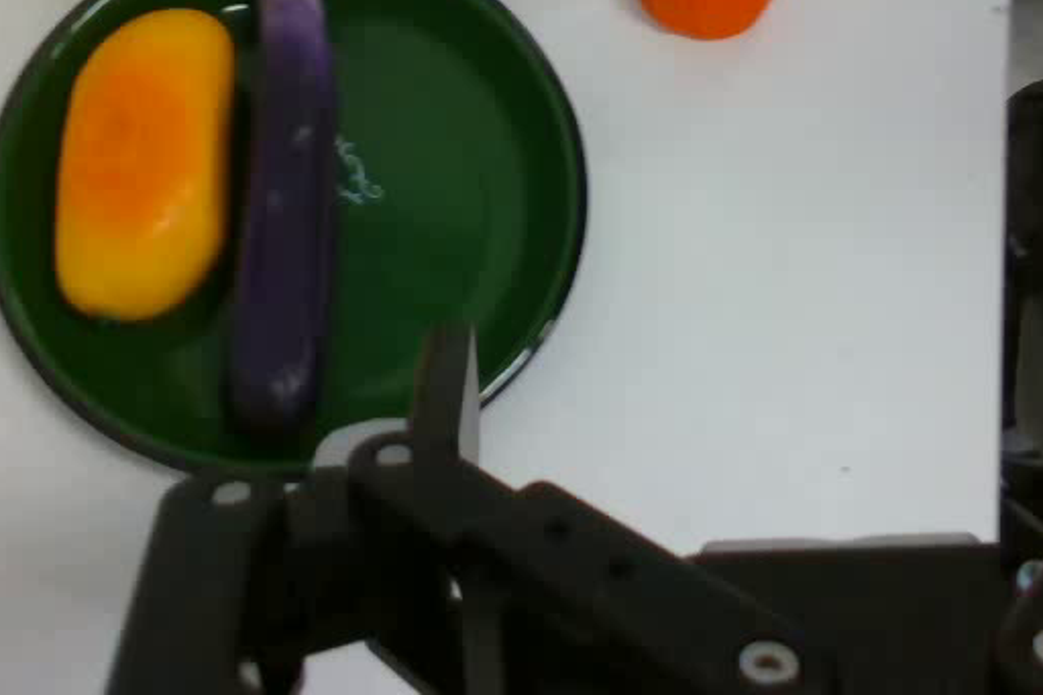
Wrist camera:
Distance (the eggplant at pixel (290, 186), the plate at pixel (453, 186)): 0.072m
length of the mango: 0.115m
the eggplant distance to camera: 0.446m
